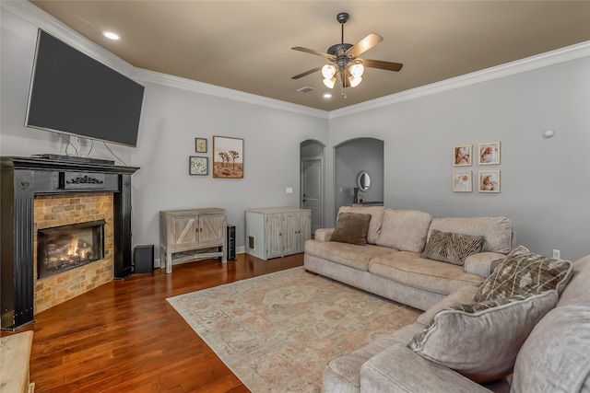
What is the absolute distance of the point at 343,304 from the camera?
3.17m

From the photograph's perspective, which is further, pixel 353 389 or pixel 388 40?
pixel 388 40

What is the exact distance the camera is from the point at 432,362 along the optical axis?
1060 mm

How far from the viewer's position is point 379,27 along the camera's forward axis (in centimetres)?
307

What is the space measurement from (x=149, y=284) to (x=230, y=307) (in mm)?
1366

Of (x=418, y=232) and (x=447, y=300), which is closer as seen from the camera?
(x=447, y=300)

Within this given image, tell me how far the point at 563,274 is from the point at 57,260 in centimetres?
438

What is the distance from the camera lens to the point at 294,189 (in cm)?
637

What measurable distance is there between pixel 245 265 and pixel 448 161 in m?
3.77

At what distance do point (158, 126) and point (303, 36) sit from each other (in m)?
2.65

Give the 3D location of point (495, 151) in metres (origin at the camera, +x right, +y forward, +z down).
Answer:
(2.96, 4.23, -0.67)

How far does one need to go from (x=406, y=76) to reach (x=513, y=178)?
2.17 metres

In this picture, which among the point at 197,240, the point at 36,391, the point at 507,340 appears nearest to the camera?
the point at 507,340

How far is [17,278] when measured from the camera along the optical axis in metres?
2.59

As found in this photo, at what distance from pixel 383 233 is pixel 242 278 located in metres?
2.07

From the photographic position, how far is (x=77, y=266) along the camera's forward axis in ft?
11.1

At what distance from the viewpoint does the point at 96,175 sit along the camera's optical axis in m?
3.47

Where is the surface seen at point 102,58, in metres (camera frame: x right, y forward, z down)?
(-2.47, 3.69, -1.78)

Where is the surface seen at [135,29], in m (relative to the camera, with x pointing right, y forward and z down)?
(-1.75, 3.16, -1.84)

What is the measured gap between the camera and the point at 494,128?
4.25 meters

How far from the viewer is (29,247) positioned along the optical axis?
2672 mm

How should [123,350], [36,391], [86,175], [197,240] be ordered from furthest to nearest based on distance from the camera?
[197,240], [86,175], [123,350], [36,391]

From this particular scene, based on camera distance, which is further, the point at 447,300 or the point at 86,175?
the point at 86,175
